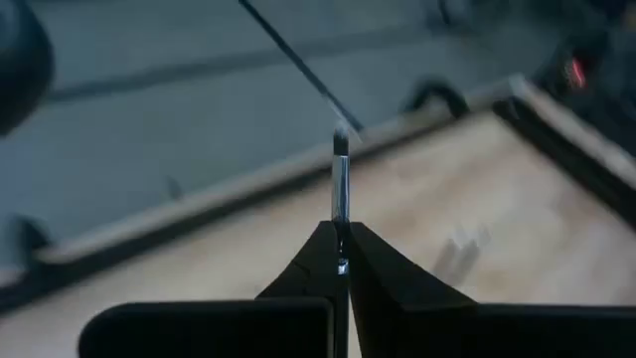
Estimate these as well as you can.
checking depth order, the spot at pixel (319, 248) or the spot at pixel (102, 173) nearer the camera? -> the spot at pixel (319, 248)
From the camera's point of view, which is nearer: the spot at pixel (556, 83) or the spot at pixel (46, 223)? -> the spot at pixel (46, 223)
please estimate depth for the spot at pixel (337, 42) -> about 2.33m
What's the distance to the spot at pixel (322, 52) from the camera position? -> about 2.21m
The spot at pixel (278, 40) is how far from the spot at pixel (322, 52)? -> about 0.31m
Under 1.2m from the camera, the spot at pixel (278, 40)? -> no
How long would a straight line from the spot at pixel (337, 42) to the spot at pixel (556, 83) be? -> about 1.43m
